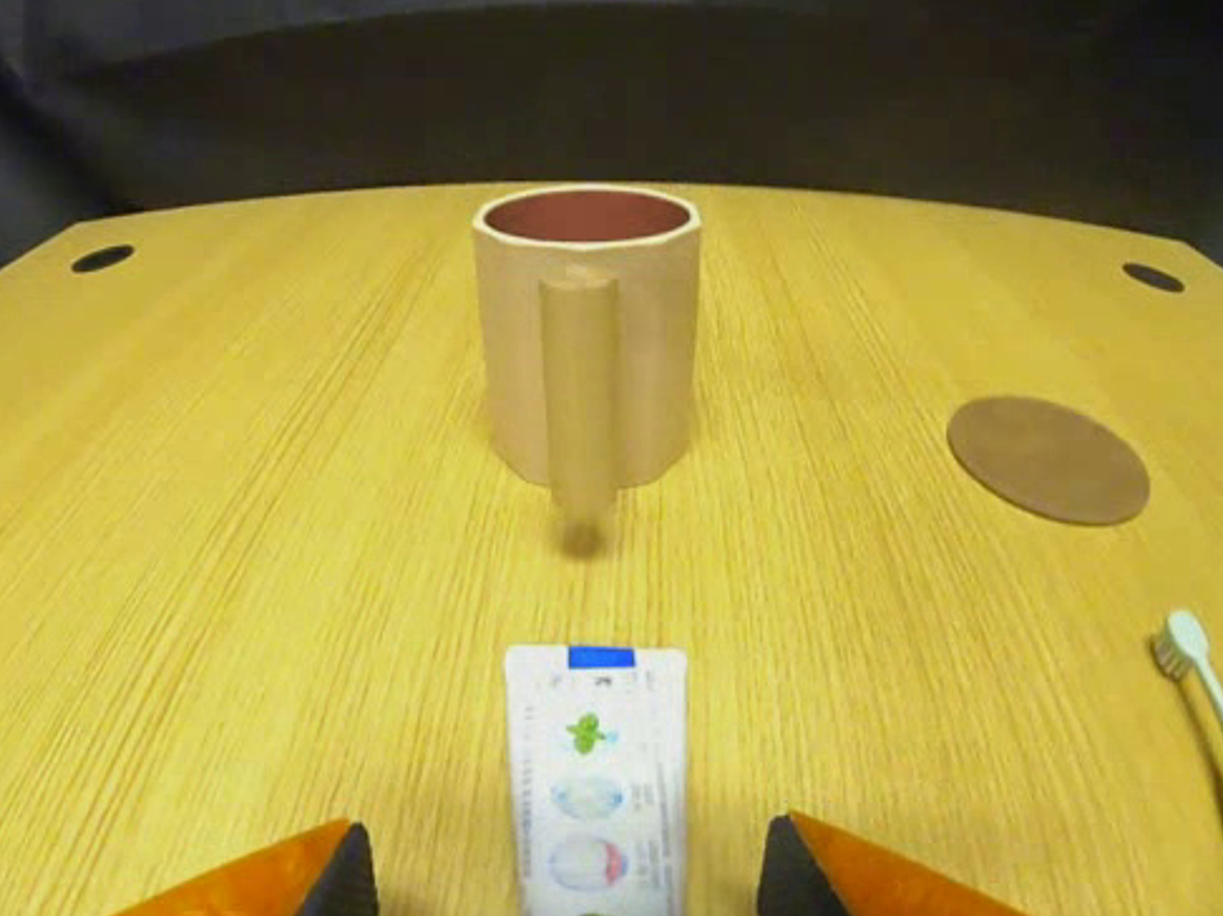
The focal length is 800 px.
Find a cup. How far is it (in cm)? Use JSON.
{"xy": [580, 245], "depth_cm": 21.5}
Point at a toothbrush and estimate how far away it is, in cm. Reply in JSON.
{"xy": [1183, 647], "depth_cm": 18.9}
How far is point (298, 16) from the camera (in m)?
0.473
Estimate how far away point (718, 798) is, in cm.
17.9
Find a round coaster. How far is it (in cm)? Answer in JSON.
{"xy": [1040, 454], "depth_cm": 28.6}
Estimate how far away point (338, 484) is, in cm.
28.3
